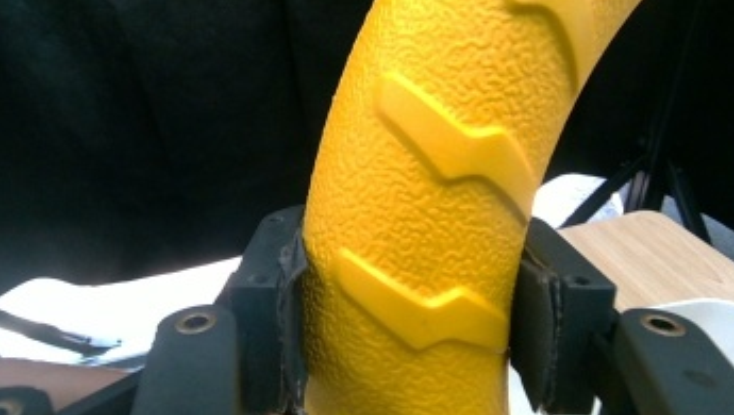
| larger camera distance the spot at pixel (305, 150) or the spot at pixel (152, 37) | The spot at pixel (305, 150). |
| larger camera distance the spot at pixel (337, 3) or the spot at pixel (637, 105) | The spot at pixel (637, 105). |
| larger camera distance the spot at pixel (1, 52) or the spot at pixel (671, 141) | The spot at pixel (671, 141). |
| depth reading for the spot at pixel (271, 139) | 126 centimetres. |
